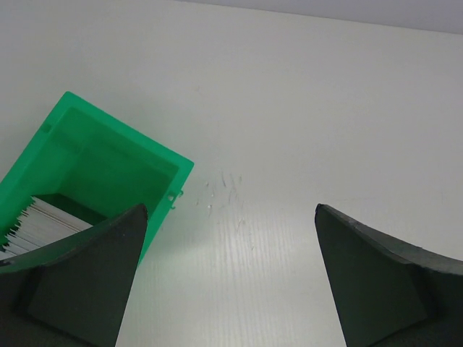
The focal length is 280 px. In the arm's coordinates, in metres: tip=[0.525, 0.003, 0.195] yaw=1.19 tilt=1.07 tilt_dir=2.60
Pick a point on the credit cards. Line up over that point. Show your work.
Credit cards: at (45, 225)
Where the gripper would land: (186, 217)
Offset right in the picture ≈ -0.122 m
Offset up in the picture ≈ -0.008 m
Picture right, in the arm's axes = (cos(yaw), sin(yaw)) = (cos(1.19), sin(1.19)) = (0.372, 0.928)
Picture up, in the arm's axes = (-sin(yaw), cos(yaw)) = (-0.928, 0.372)
Move = offset right · picture right + offset up · picture up = -0.122 · (0.372, 0.928) + (-0.008) · (-0.928, 0.372) = (-0.038, -0.116) m
Goal = tip + move = (0.525, 0.003) + (-0.038, -0.116) = (0.487, -0.113) m
Length of the move = √((-0.038)² + (-0.116)²) = 0.122 m
Already lined up (within 0.02 m)? 0.122 ≥ 0.02, so no
